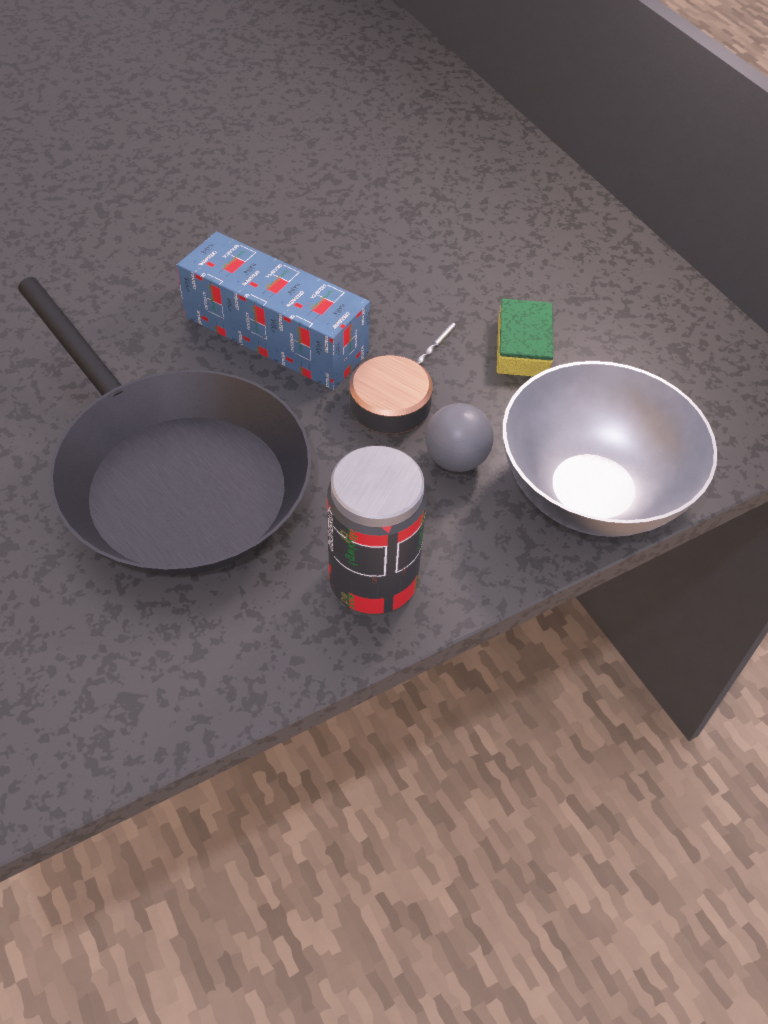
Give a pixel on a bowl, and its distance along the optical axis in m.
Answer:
[608,447], 1.007 m

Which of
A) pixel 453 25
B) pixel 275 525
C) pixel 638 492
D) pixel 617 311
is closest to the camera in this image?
pixel 275 525

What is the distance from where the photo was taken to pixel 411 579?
0.868 m

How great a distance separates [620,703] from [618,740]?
6.7cm

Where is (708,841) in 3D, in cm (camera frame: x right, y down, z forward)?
(49.7, 50.5, 153.2)

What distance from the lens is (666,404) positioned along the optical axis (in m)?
0.976

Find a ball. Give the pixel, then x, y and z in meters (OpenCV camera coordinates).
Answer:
[459,437], at (0.071, -0.070, 0.941)

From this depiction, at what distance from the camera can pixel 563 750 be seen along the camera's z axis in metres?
1.614

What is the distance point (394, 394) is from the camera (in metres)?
1.004

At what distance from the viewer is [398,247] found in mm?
1198

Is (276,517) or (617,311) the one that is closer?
(276,517)

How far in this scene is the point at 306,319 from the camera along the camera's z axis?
1.008m

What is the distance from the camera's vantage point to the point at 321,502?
37.91 inches

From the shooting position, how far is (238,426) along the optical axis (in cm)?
101.3

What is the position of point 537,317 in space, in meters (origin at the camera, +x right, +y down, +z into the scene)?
(0.166, -0.211, 1.083)

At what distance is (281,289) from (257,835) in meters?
0.871

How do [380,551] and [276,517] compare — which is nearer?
[380,551]

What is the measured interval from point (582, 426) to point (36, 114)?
0.869m

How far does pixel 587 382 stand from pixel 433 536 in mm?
223
